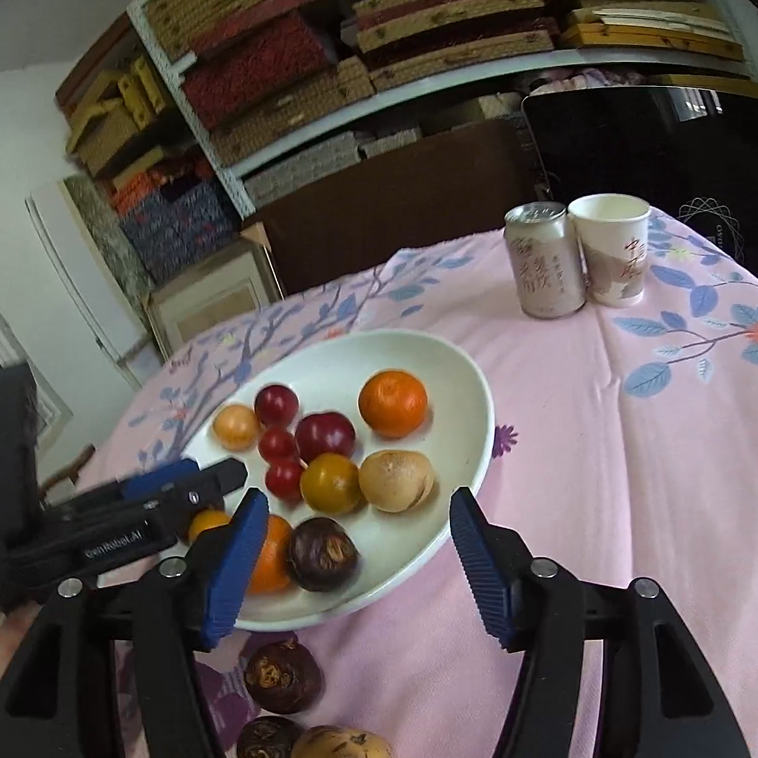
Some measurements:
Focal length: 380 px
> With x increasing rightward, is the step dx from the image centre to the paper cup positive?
yes
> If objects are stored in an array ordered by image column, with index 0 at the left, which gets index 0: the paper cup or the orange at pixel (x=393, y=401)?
the orange
